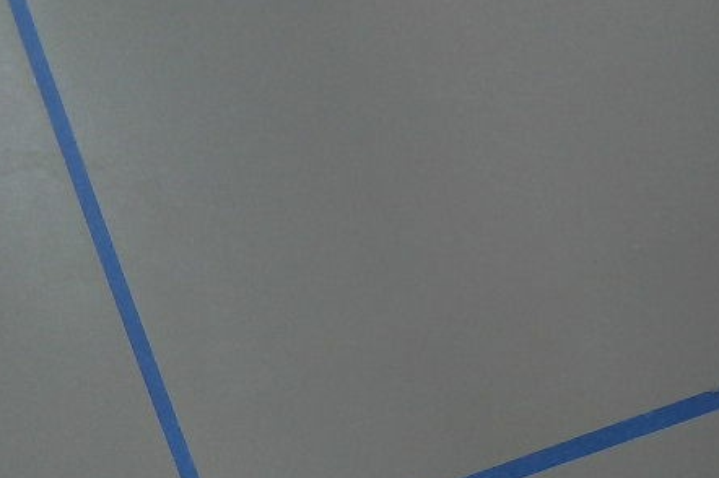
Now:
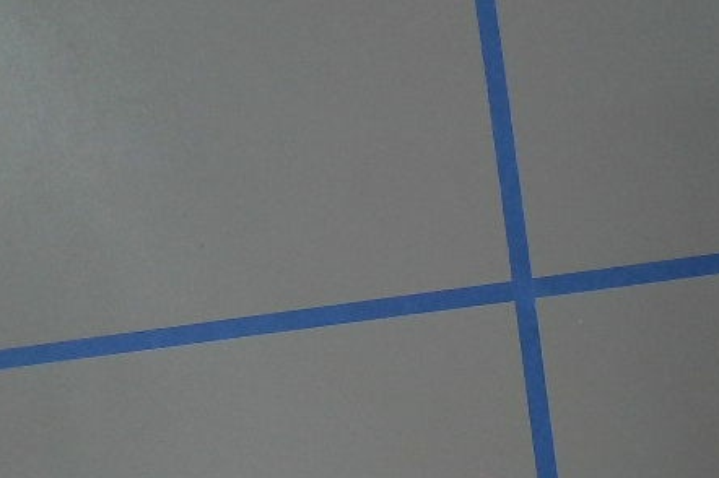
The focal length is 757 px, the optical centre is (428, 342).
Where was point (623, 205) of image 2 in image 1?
[294, 476]
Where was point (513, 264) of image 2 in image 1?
out of view
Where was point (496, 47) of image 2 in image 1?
[151, 357]
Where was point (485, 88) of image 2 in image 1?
[151, 395]
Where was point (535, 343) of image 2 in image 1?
out of view
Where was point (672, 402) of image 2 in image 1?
out of view
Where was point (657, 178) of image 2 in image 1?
[317, 444]
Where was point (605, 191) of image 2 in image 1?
[275, 466]
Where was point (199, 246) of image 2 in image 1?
out of view
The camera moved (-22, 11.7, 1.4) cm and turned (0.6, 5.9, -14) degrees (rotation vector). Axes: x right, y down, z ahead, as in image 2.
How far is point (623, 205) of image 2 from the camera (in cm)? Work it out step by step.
In image 1: (294, 476)
Lens distortion: small
Without the rotation = (294, 476) rotated by (-0.6, -5.9, 14) degrees = (182, 441)
Parallax in x = 182 − 623 = -441 px
Pixels from centre = 182 − 428 = -246 px
Depth = (focal length × move right − pixels from centre × move ahead) / parallax = (757 × (-22) − (-246) × 1.4) / (-441) = (-16654 − (-344.4)) / (-441) = -16309.6 / (-441) = 37.0 cm
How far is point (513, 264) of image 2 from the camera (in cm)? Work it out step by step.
In image 1: out of view, so can't triangulate
Depth ≈ 37.3 cm
